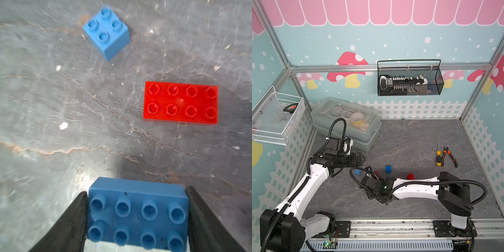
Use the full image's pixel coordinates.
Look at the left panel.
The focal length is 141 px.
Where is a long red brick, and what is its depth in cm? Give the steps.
Position in the image: (181, 102)
Opposite edges: (144, 100), (218, 105)
Apparent size = √((218 − 144)² + (105 − 100)²) = 74 px
True size ≈ 6.5 cm
Distance = focal length × true size ÷ apparent size = 141 × 6.5 ÷ 74 = 12.4 cm
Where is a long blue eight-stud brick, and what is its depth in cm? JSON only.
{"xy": [137, 215], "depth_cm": 9.1}
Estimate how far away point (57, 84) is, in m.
0.153
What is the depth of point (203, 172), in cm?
13.6
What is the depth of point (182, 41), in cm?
15.1
